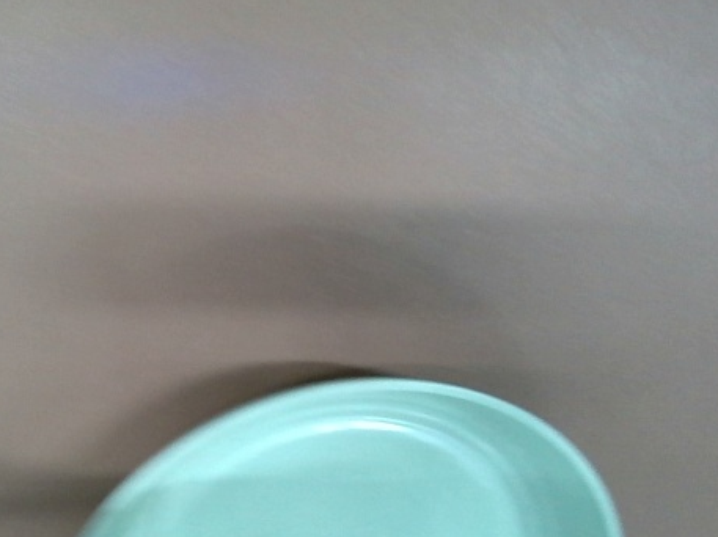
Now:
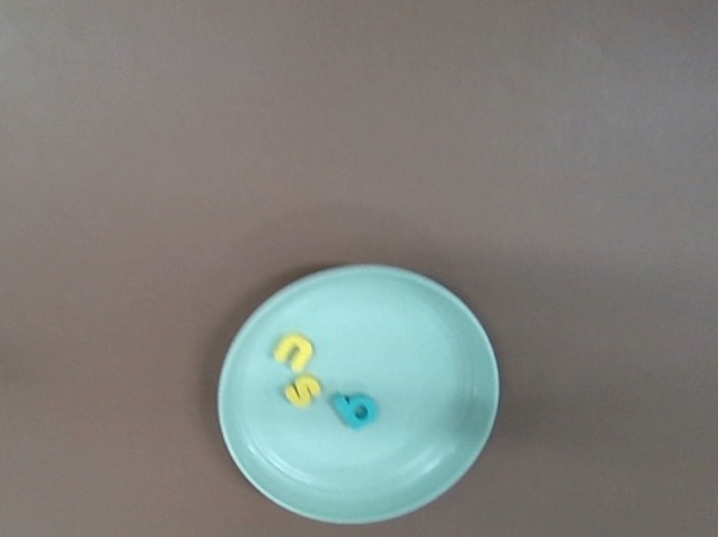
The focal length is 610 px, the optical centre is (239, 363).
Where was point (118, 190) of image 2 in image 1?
out of view
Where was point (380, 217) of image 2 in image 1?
[384, 264]
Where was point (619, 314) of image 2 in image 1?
out of view
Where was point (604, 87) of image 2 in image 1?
out of view
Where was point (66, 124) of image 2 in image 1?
out of view
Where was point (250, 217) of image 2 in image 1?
[97, 276]
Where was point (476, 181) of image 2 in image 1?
[576, 182]
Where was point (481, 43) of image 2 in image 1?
out of view
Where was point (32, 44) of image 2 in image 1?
out of view
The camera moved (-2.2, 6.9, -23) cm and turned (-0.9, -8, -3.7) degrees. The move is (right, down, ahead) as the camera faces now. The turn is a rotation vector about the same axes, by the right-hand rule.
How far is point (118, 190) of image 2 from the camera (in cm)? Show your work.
In image 1: out of view, so can't triangulate
Depth: about 41.1 cm
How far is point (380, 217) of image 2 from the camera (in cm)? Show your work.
In image 1: (384, 264)
Lens distortion: small
Without the rotation = (384, 264) rotated by (0.9, 8, 3.7) degrees = (485, 262)
Parallax in x = 485 - 380 = 105 px
Pixels from centre = 485 - 239 = 246 px
Depth = (focal length * move right - pixels from centre * move ahead) / parallax = (610 * (-2.2) - 246 * (-23)) / 105 = (-1342 - (-5658)) / 105 = 4316 / 105 = 41.1 cm
